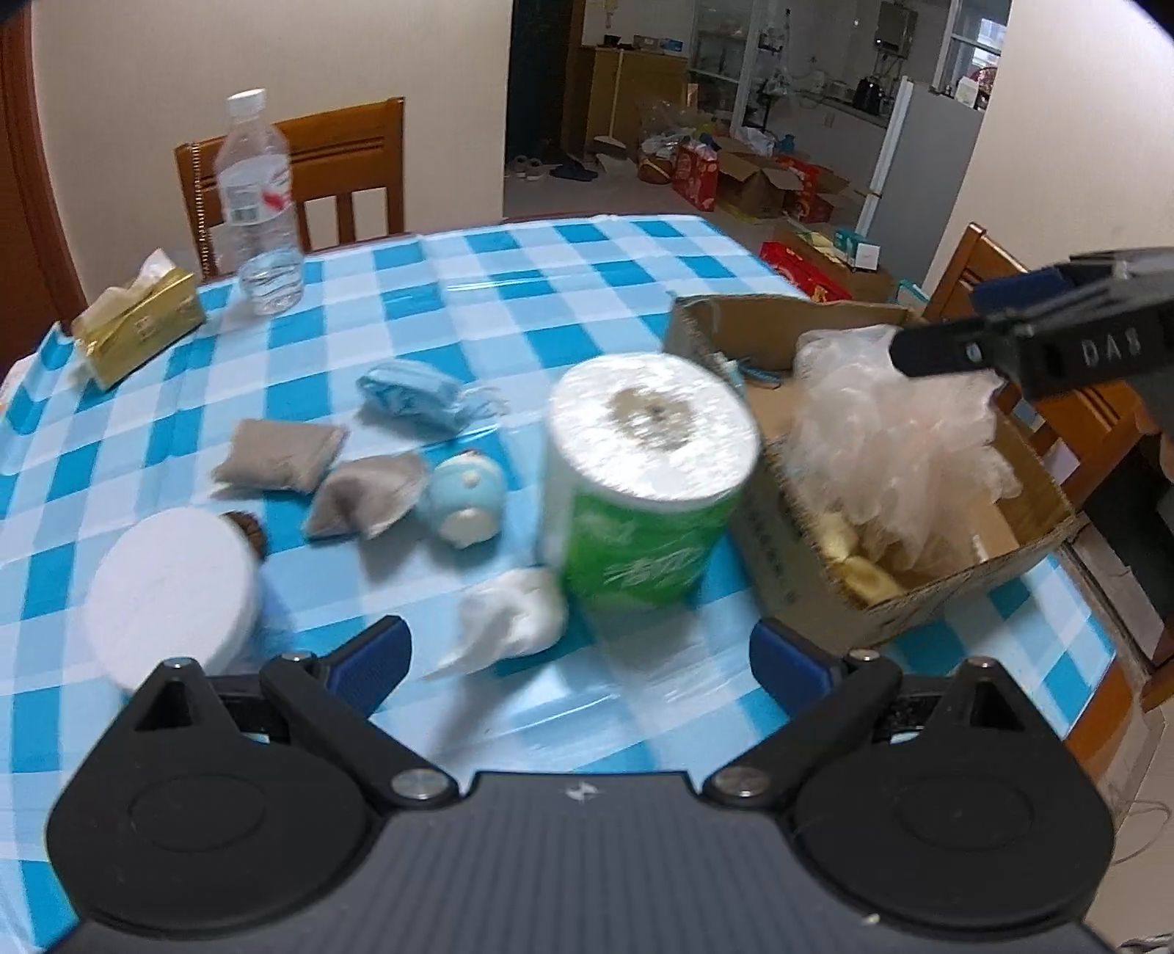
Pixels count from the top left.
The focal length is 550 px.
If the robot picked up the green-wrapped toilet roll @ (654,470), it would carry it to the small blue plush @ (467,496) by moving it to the left in the frame.
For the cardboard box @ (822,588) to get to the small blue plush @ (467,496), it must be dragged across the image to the left.
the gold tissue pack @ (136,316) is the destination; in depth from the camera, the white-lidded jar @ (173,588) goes farther
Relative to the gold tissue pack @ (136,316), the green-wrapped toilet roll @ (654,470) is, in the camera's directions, 436 mm right, 151 mm down and 138 mm back.
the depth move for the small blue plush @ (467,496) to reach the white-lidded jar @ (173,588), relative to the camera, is closer
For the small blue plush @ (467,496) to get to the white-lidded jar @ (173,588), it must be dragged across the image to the left.
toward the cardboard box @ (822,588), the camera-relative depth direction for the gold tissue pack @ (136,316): closer
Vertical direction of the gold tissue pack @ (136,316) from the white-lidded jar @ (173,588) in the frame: up
